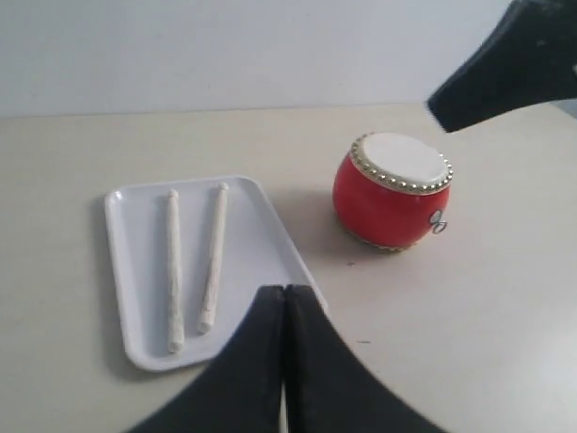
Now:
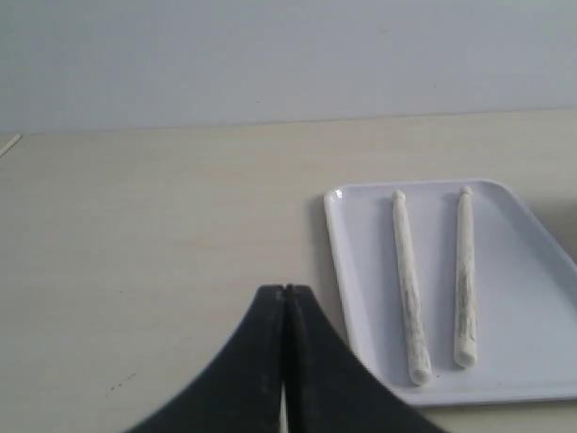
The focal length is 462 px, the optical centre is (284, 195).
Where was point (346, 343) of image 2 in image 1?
[119, 330]
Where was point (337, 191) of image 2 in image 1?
[117, 193]
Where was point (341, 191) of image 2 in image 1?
[121, 193]
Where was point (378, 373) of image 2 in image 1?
[144, 349]
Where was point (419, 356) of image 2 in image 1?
[175, 331]
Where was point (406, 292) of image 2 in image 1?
[171, 281]
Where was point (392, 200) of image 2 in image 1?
[167, 199]
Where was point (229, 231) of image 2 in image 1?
[7, 238]
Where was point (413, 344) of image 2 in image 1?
[173, 322]
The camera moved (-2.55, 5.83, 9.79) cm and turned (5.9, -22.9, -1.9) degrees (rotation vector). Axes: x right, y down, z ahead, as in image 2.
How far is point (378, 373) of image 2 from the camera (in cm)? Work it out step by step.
Same point in image 1: (144, 349)
Lens distortion: small
Without the rotation = (144, 349) rotated by (-5.9, 22.9, 1.9) degrees = (326, 395)
Disparity in x = 326 - 378 = -52 px
Pixels from centre = 326 - 284 = 42 px
Depth = (focal length * move right - pixels from centre * move ahead) / disparity = (462 * (-2.55) - 42 * 9.79) / (-52) = (-1178.1 - 411.18) / (-52) = -1589.28 / (-52) = 30.6 cm
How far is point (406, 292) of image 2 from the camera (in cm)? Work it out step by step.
Same point in image 1: (171, 281)
Lens distortion: small
Without the rotation = (171, 281) rotated by (-5.9, 22.9, 1.9) degrees = (355, 329)
Disparity in x = 355 - 406 = -51 px
Pixels from centre = 355 - 284 = 71 px
Depth = (focal length * move right - pixels from centre * move ahead) / disparity = (462 * (-2.55) - 71 * 9.79) / (-51) = (-1178.1 - 695.09) / (-51) = -1873.19 / (-51) = 36.7 cm
